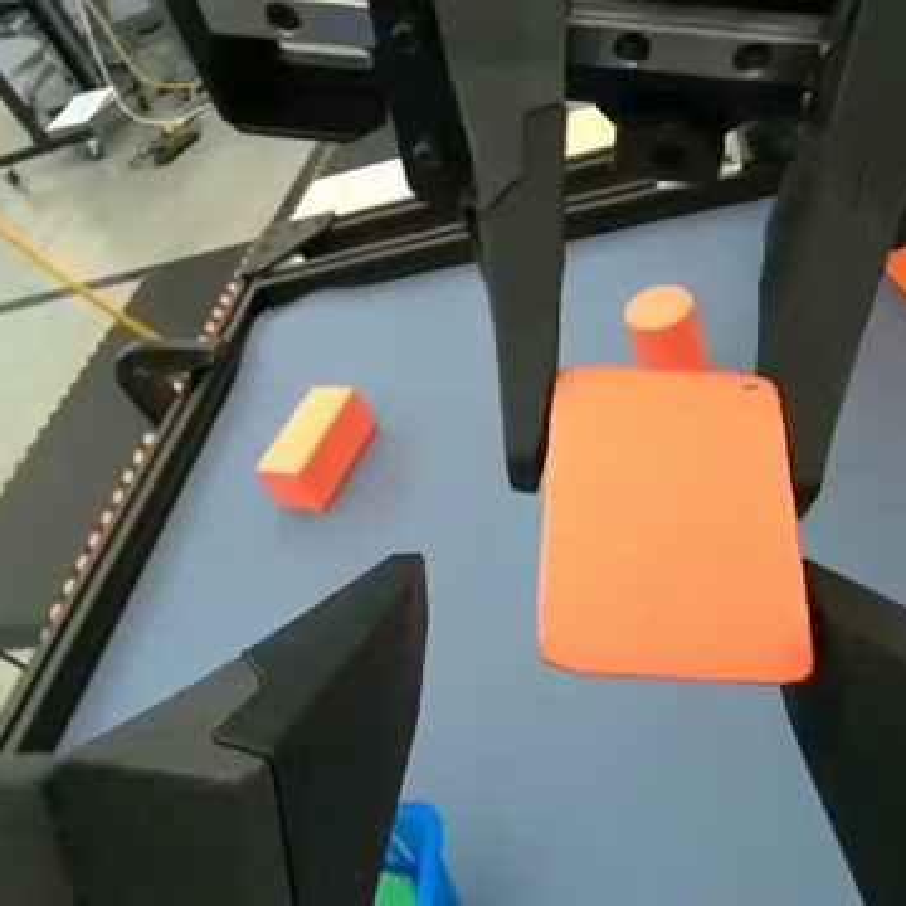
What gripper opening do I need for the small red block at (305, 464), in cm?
About 3.8 centimetres.
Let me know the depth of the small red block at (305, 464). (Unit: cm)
40.0 centimetres.
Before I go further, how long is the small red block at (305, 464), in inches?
Looks like 2.7 inches.
